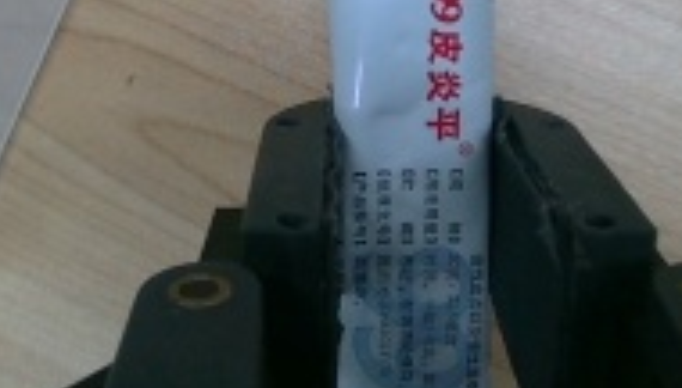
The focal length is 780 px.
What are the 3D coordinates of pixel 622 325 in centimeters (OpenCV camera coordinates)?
(2.7, 1.2, 7.5)

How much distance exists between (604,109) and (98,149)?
0.292 ft

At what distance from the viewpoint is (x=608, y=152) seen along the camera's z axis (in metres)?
0.133

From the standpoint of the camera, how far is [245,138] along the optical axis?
13.8cm

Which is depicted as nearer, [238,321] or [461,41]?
[238,321]

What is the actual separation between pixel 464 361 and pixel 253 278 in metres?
0.033

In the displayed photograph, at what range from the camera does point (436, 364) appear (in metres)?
0.093

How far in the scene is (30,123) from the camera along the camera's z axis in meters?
0.140

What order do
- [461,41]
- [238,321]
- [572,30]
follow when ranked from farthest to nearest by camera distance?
[572,30] → [461,41] → [238,321]

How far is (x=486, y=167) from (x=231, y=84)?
58 mm

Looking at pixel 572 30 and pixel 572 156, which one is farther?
pixel 572 30

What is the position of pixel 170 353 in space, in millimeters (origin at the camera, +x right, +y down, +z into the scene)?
(-14, 13, 64)

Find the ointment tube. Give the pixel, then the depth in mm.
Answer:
[403,152], 91 mm

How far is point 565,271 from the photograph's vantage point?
0.074 metres

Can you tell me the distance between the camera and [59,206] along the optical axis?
0.142 metres

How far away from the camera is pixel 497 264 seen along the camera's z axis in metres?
0.095

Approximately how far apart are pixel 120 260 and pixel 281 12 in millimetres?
53

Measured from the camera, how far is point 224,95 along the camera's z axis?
13.7 centimetres
